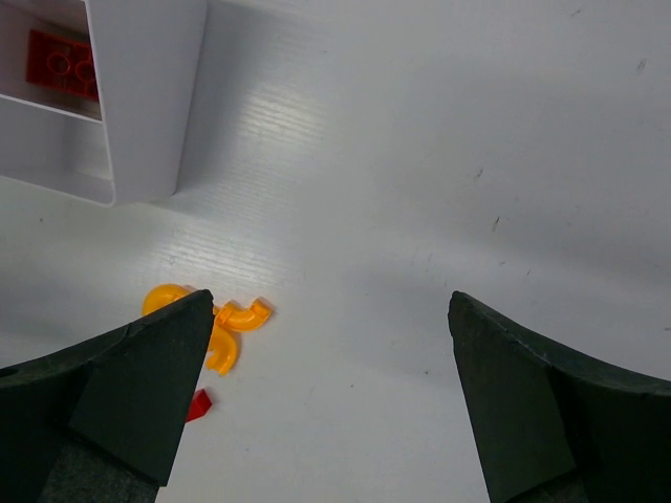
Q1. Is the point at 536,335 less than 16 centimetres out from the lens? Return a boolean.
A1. True

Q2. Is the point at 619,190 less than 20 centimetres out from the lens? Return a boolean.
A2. False

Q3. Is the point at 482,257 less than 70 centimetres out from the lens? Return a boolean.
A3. True

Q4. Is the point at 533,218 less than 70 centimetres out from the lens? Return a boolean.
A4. True

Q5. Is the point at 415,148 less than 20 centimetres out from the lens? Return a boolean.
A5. False

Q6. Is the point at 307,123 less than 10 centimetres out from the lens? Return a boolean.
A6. False

